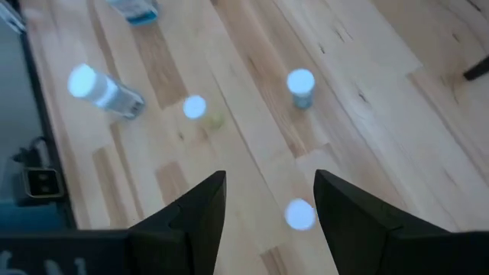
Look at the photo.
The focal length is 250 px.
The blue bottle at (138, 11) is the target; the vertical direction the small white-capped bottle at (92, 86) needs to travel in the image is up.
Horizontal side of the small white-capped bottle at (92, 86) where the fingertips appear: right
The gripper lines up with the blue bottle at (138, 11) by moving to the left.
